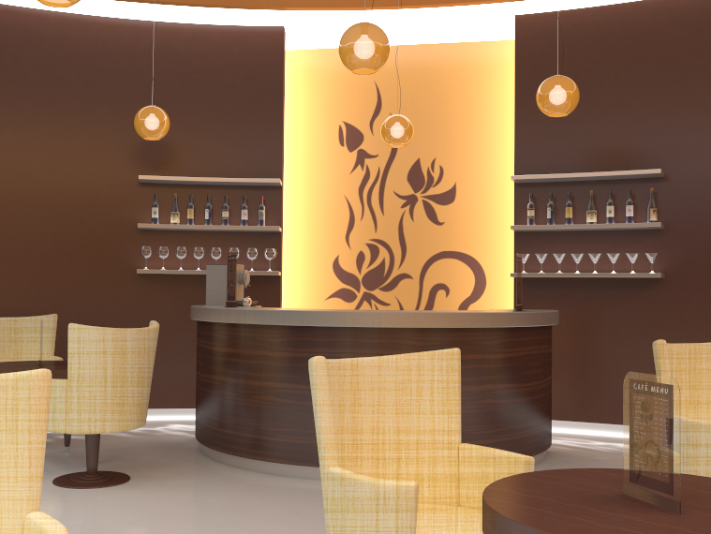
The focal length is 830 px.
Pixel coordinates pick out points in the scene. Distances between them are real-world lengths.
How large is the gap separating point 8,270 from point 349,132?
11.9 feet

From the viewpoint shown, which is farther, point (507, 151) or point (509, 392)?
point (507, 151)

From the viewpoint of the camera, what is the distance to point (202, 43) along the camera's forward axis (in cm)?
799

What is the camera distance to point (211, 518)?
4.43 m

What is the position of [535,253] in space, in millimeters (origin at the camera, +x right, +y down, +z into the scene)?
(1630, -123, 7588)

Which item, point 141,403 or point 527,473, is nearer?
point 527,473

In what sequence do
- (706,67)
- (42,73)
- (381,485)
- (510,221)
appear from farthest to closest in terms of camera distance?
(510,221)
(42,73)
(706,67)
(381,485)

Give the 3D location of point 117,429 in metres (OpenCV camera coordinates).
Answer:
(-1.45, 0.99, 5.04)

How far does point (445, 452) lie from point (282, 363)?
259 centimetres

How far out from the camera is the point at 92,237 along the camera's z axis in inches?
303

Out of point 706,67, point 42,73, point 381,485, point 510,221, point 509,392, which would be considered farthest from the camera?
point 510,221

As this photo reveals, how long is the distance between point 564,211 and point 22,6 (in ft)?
17.6

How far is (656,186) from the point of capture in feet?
23.7

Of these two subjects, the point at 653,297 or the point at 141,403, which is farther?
the point at 653,297

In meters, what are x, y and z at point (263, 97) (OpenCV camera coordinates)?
(-0.89, -1.64, 8.03)

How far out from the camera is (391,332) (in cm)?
534

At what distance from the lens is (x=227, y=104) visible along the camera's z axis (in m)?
8.00

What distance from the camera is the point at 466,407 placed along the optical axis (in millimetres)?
5454

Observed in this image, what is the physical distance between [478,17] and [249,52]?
2.23 meters

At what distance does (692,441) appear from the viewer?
3.71 m

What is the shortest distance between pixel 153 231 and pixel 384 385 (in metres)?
5.29

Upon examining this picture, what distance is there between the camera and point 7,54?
7.45 m

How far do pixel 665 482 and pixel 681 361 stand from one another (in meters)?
2.19
